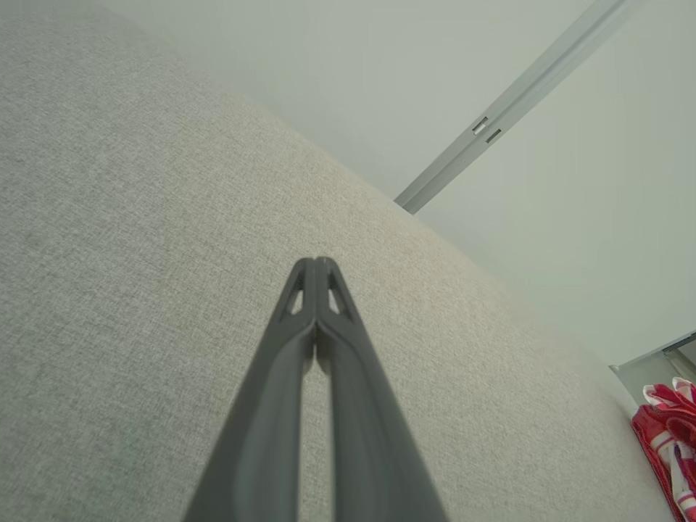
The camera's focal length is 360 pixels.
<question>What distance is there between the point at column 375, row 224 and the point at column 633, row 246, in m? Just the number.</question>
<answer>0.866</answer>
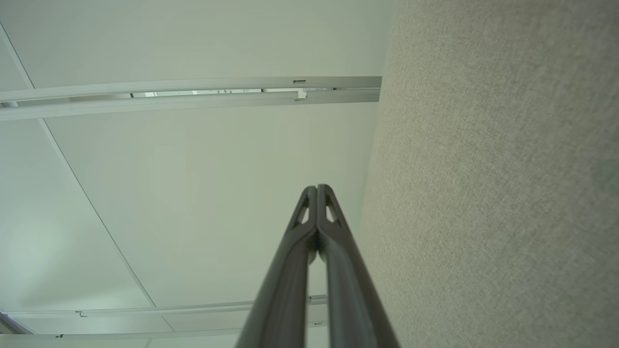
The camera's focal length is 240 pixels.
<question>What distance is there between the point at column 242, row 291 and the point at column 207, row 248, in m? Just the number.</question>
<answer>0.244</answer>
